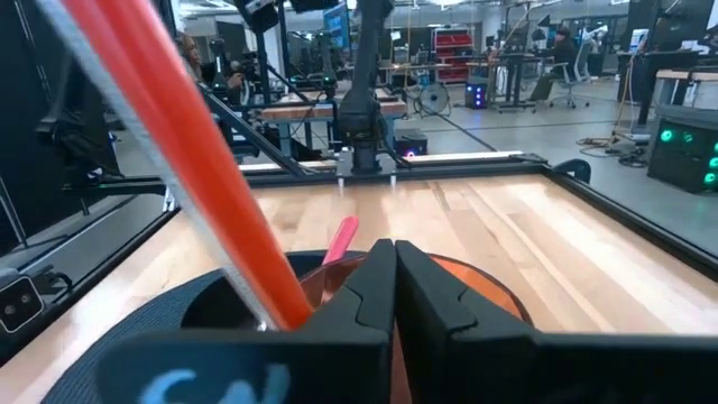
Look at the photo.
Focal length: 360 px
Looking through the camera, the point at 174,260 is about 20.1 inches away.
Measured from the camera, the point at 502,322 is 2.4 inches away.
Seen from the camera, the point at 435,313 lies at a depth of 2.6 inches.
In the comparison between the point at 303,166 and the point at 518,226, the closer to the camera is the point at 518,226.
